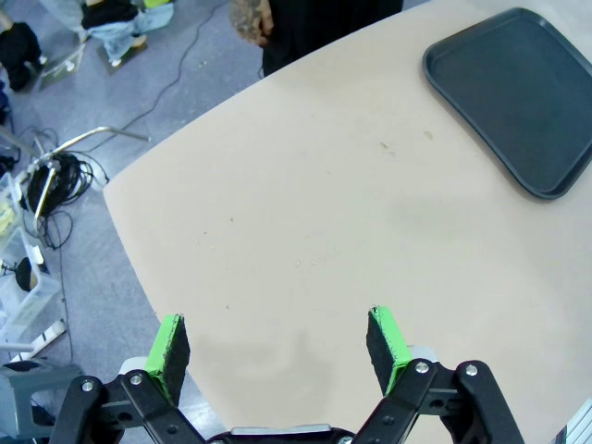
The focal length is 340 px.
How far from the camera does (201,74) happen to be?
1592mm

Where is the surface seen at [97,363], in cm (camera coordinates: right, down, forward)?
(-90.9, 64.0, 132.6)

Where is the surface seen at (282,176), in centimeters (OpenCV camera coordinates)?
(-0.7, -5.9, 37.5)

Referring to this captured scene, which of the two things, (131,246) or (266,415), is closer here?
(266,415)

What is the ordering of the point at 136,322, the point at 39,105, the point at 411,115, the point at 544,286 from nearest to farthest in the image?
the point at 544,286 < the point at 411,115 < the point at 136,322 < the point at 39,105

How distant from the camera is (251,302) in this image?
344mm

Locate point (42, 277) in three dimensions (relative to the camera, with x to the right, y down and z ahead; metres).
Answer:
(-1.274, 0.248, 1.393)

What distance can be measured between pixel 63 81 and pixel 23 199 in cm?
86.4

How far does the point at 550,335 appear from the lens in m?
0.284

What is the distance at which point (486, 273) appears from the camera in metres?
0.315

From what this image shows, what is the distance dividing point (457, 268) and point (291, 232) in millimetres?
181

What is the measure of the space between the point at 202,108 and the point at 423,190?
4.648 feet

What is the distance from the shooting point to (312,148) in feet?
1.241

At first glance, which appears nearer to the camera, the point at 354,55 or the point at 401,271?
the point at 401,271

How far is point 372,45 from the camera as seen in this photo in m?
0.408

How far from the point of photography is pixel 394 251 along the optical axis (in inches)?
13.23

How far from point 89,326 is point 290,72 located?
1.527 metres

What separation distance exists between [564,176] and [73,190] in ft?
6.504

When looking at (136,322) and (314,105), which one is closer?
(314,105)

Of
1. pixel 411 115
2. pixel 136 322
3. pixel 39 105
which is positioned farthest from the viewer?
pixel 39 105

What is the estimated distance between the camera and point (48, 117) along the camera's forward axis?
5.659 ft

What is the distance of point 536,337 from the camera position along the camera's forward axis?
0.287 meters

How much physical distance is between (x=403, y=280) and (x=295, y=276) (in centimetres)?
11.2
